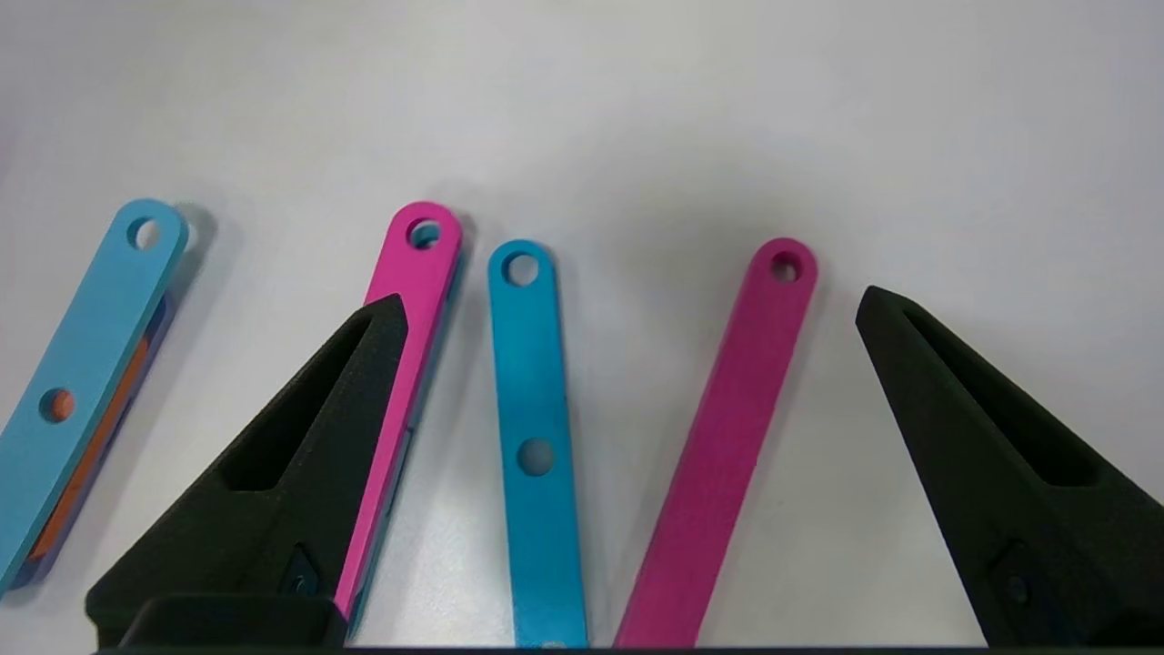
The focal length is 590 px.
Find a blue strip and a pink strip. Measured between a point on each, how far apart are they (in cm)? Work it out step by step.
Blue strip: at (531, 438), depth ≈ 15.5 cm
Pink strip: at (728, 438), depth ≈ 15.3 cm
Gap in the image plane ≈ 5.1 cm
Depth gap = 15.5 − 15.3 = 0.2 cm
Distance = √(gap in the image plane² + depth gap²) = √(5.1² + 0.2²) = 5.1 cm
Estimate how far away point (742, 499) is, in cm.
15.1
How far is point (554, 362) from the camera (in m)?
0.158
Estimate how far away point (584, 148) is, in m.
0.175
